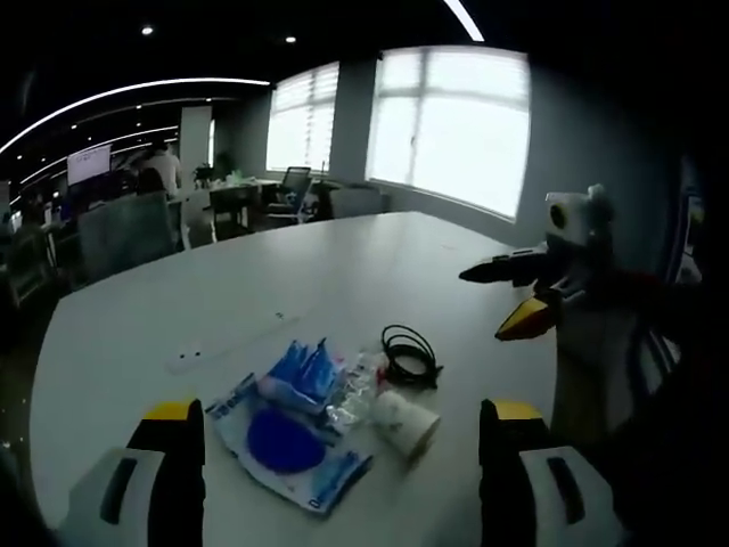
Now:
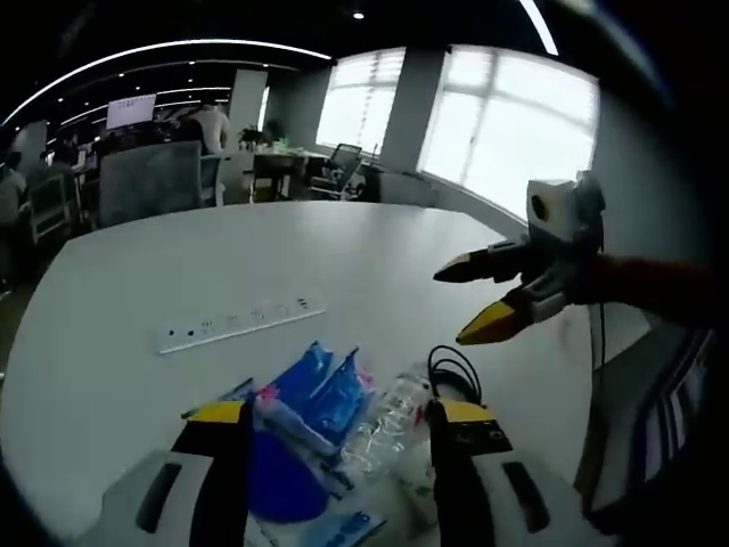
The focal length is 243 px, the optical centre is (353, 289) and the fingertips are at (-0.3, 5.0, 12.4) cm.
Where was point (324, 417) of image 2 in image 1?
[309, 389]
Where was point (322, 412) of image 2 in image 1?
[307, 386]
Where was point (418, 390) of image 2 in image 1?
[377, 359]
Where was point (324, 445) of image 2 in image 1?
[313, 406]
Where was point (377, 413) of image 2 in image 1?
[347, 378]
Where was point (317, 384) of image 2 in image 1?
[299, 367]
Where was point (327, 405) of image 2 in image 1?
[310, 380]
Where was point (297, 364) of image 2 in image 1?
[284, 357]
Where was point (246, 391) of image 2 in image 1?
[250, 382]
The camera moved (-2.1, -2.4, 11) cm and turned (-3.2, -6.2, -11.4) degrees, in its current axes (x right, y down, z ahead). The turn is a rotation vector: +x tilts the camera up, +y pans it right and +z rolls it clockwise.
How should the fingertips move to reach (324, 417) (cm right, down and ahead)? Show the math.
Same point in image 1: (309, 389)
Lens distortion: too large to triangulate
Estimated depth: about 22.8 cm
Right of the camera: about -3.0 cm
Down from the camera: about 13.4 cm
From the fingertips = (right, down, depth) - fingertips = (-3.0, 13.4, 22.8) - (-0.3, 5.0, 12.4) = (-2.7, 8.4, 10.4) cm
Is that point where the fingertips would close? no
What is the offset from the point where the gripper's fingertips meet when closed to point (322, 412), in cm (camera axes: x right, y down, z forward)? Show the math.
Same point in image 1: (307, 386)
Lens distortion: too large to triangulate
Estimated depth: about 23.2 cm
Right of the camera: about -3.2 cm
Down from the camera: about 13.1 cm
From the fingertips = (right, down, depth) - fingertips = (-3.2, 13.1, 23.2) - (-0.3, 5.0, 12.4) = (-2.9, 8.1, 10.8) cm
Is that point where the fingertips would close? no
